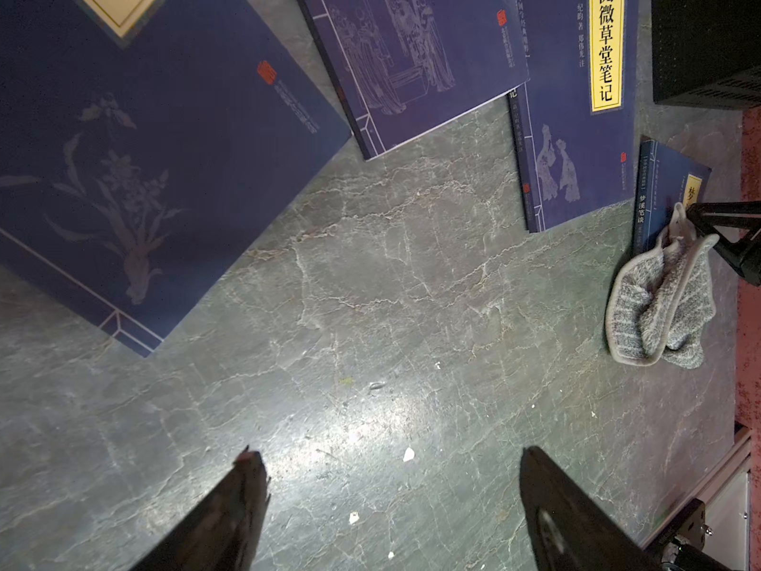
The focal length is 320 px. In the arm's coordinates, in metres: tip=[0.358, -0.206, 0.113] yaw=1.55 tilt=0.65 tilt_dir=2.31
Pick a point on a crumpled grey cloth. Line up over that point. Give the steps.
Crumpled grey cloth: at (657, 301)
Where the gripper would land: (308, 371)
Error right in the picture ~ 0.341 m
Error up in the picture ~ 0.025 m
Picture right, in the arm's axes = (cos(yaw), sin(yaw)) = (cos(1.55), sin(1.55)) = (0.021, 1.000)
Picture up, in the arm's axes = (-sin(yaw), cos(yaw)) = (-1.000, 0.021)
Move = error right * picture right + error up * picture up = 0.341 * (0.021, 1.000) + 0.025 * (-1.000, 0.021) = (-0.018, 0.342) m
Target = tip + move = (0.358, -0.206) + (-0.018, 0.342) = (0.340, 0.136) m
Distance to move = sqrt((-0.018)**2 + 0.342**2) = 0.342 m
Lined up already (within 0.02 m)? 0.342 >= 0.02, so no
